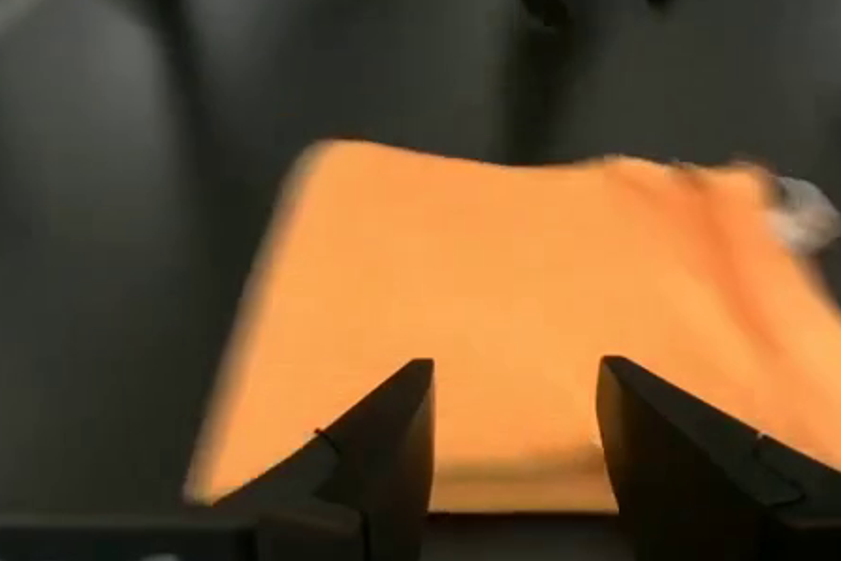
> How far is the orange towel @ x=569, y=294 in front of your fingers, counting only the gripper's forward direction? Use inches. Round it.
4
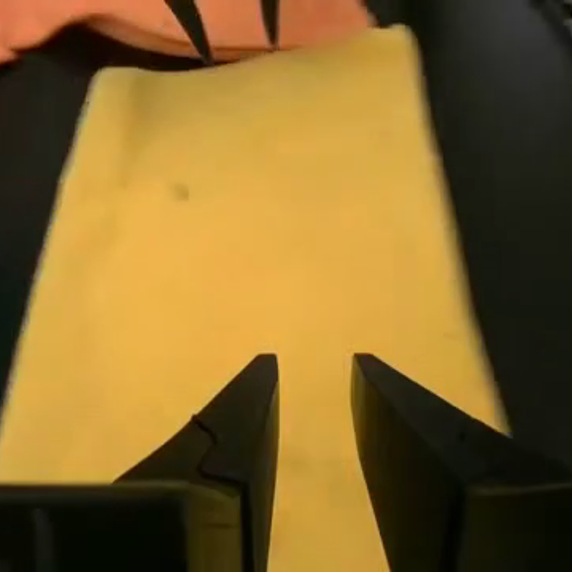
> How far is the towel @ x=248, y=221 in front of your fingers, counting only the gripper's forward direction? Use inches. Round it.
7
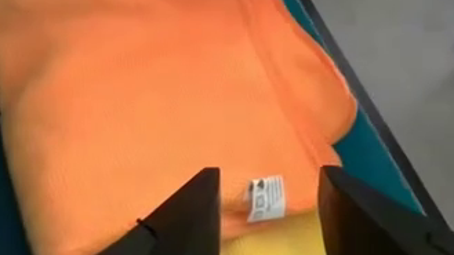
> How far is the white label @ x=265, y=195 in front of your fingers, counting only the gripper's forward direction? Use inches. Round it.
3
